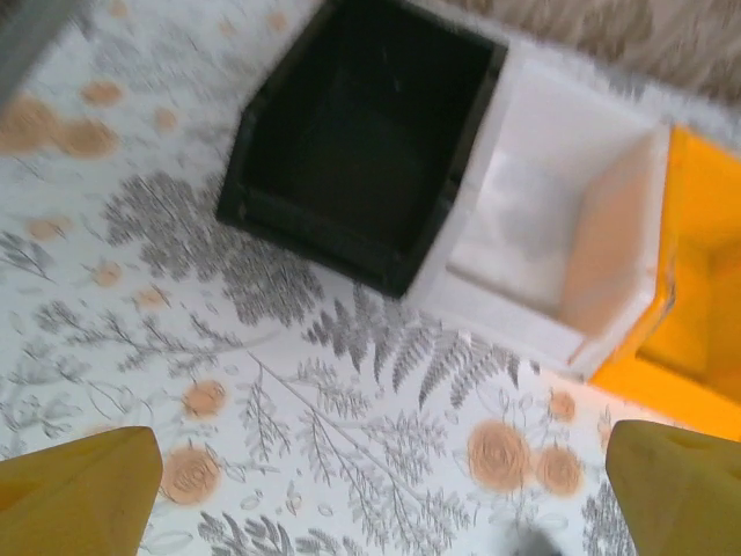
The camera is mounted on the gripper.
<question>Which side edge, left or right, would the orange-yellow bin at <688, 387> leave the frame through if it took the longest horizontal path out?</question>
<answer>Left</answer>
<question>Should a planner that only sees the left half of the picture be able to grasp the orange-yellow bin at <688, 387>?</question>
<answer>No</answer>
